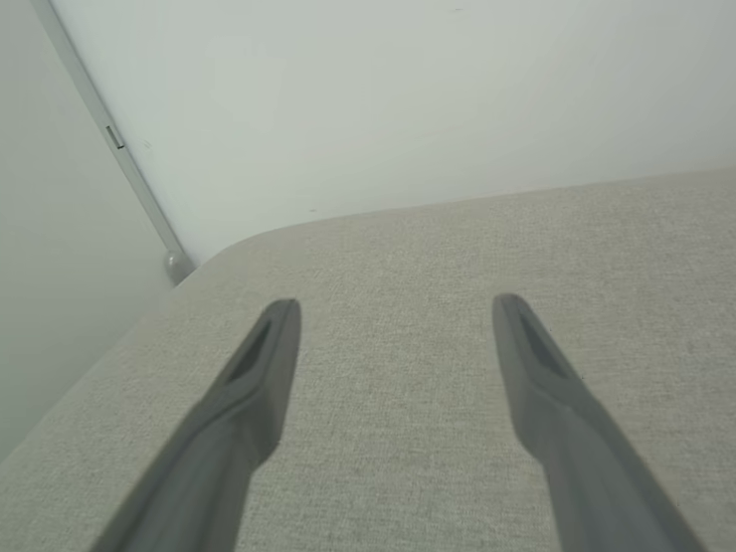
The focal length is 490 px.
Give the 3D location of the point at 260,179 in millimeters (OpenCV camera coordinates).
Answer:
(-168, -153, 789)

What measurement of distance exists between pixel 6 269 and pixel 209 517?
72.7 centimetres

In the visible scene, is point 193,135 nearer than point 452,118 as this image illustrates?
No

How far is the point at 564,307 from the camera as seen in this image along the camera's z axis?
0.286 metres

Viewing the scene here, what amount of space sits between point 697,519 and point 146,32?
2.662ft

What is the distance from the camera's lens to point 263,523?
23.0 cm

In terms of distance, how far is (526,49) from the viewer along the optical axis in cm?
55.7

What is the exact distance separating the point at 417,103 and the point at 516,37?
0.486 feet

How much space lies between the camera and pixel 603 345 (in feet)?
0.825

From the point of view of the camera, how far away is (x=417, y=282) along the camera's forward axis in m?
0.361

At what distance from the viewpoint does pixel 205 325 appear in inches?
16.10

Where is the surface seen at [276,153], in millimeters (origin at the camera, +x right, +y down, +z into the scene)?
(-135, -185, 751)

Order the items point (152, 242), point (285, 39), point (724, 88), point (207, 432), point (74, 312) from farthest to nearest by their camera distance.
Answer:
point (152, 242) → point (74, 312) → point (285, 39) → point (724, 88) → point (207, 432)

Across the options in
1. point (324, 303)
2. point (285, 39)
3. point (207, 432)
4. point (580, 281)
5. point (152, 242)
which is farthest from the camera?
point (152, 242)

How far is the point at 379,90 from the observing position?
64.3 centimetres

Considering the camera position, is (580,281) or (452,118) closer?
(580,281)

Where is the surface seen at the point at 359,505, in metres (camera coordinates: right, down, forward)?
(-0.003, 0.104, 0.220)

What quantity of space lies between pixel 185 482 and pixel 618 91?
2.060 feet

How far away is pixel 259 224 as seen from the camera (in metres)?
0.841

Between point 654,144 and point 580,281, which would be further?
point 654,144

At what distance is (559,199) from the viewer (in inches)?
17.00

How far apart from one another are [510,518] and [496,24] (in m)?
0.544

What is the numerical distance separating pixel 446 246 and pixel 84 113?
2.113 feet
